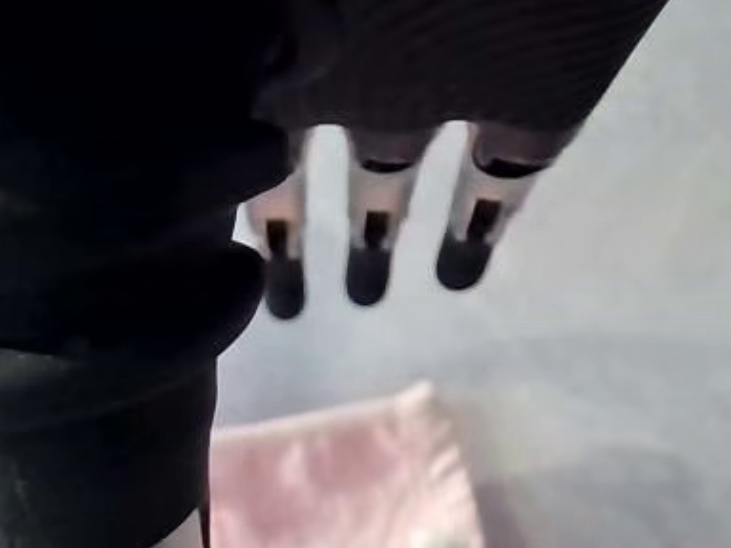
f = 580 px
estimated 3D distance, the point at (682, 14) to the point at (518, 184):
20cm.
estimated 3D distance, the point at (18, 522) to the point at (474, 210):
11cm.
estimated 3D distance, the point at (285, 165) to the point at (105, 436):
4cm.
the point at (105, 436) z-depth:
6cm.
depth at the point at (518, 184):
13cm.
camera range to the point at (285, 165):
6cm.
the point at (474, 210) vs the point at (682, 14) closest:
The point at (474, 210).
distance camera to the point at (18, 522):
6cm.
